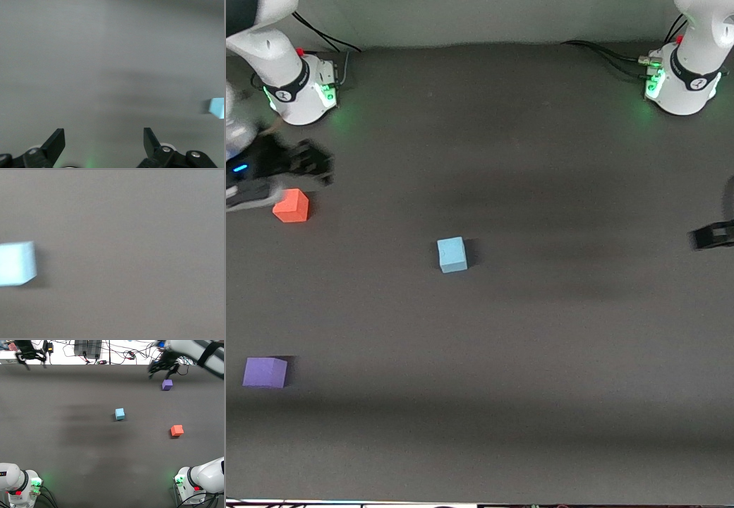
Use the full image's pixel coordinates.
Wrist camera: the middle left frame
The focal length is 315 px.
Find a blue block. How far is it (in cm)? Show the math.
Pixel: (10, 265)
Opposite edges: (8, 243), (12, 285)
Span in pixels = √((12 − 8)² + (285 − 243)²) = 42 px
Real span ≈ 6.8 cm
Distance = focal length × real span / span in pixels = 315 × 6.8 / 42 = 51.0 cm
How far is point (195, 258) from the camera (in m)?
0.52
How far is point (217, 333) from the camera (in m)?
0.54
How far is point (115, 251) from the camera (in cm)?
52.9
